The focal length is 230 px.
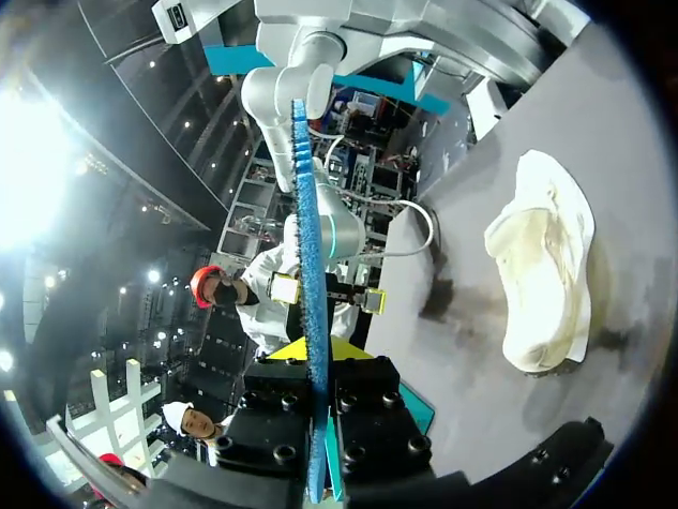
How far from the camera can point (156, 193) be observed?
322.8 cm

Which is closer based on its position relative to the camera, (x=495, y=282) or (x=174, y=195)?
(x=495, y=282)

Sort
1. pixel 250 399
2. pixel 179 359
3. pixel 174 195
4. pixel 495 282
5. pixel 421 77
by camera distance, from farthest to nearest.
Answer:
pixel 179 359 → pixel 174 195 → pixel 421 77 → pixel 495 282 → pixel 250 399

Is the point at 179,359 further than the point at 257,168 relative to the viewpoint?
Yes

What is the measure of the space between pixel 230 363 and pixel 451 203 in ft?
22.44

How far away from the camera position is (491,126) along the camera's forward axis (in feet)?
2.03

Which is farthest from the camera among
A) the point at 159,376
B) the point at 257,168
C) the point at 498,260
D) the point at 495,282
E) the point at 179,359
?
the point at 179,359

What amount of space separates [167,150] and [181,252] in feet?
8.79

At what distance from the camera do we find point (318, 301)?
0.07m

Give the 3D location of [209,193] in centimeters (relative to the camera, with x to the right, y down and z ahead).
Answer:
(-321.1, -152.5, 483.6)

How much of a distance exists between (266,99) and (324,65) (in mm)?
150

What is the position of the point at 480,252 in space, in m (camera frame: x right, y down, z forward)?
(0.281, -0.004, 0.388)

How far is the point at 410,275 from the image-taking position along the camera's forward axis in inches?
27.96

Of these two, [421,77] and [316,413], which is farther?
[421,77]

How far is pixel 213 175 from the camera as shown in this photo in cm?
509.4

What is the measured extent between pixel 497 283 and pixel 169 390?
774.3 cm

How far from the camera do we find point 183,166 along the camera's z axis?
3.71 metres

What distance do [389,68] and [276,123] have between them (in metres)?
1.01

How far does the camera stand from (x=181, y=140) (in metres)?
3.64

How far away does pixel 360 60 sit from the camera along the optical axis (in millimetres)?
473

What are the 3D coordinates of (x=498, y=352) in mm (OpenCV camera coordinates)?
(253, 153, 268)

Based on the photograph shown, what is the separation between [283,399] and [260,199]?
263.6cm

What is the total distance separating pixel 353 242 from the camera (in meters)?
0.48
